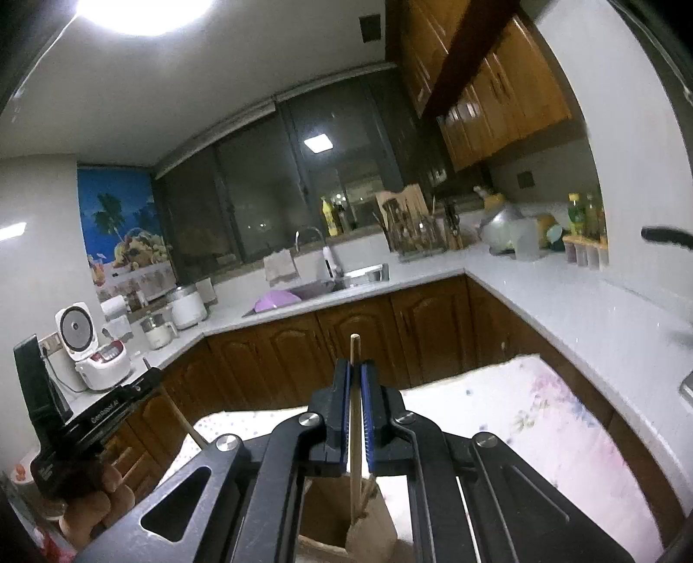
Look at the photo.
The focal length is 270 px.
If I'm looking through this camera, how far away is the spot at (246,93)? 1.37 m
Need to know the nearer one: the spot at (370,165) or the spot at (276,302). The spot at (276,302)
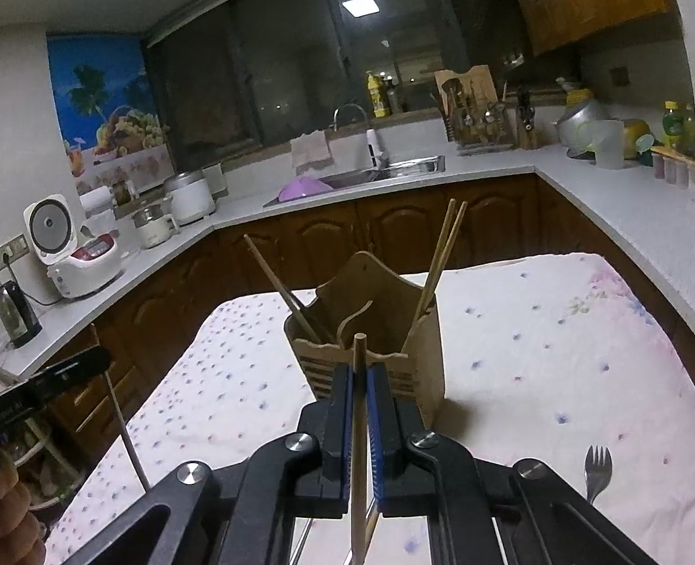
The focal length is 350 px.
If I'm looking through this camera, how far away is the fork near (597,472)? 0.22 m
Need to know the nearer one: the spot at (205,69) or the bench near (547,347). The bench near (547,347)
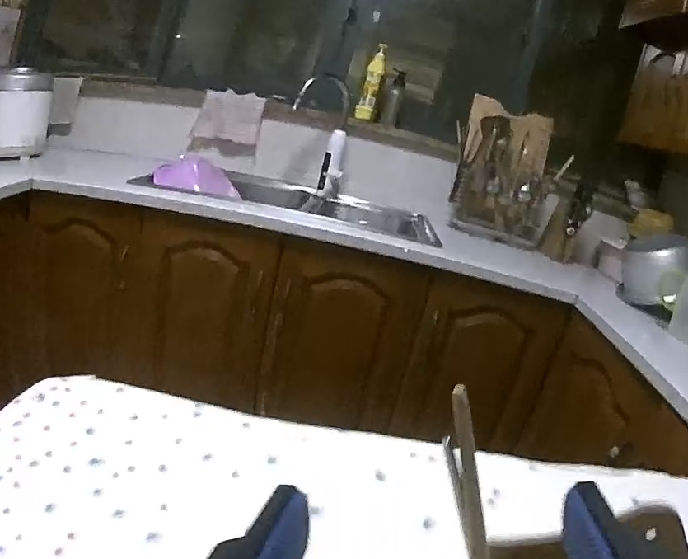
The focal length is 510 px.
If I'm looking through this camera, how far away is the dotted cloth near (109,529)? 0.31 m
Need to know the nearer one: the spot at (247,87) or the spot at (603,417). The spot at (603,417)
